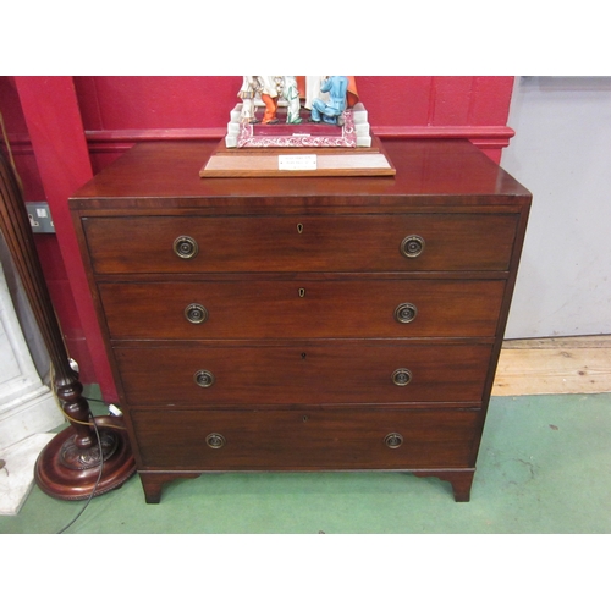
Length of the mahogany chest of drawers at (304, 312) (longest side)? 2.9ft.
how far between the blue porcelain figure at (332, 103) and the top drawer at (302, 243) 1.1ft
Judging by the image, how wide do you think the blue porcelain figure at (332, 103) is? The blue porcelain figure at (332, 103): about 0.2ft.
How long is the second long drawer at (304, 309) in actual size? It's about 2.8ft long.
the depth at the porcelain figurine group at (293, 94)? 5.0ft from the camera.
